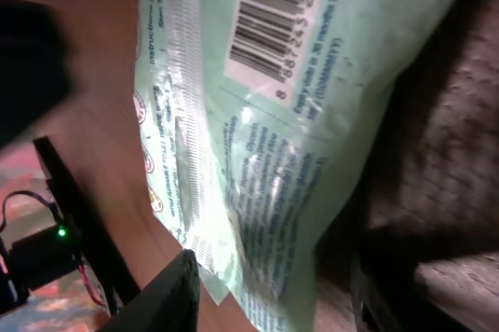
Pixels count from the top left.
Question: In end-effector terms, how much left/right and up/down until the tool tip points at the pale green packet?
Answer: 0.3 cm to the right and 6.3 cm up, then it's aligned.

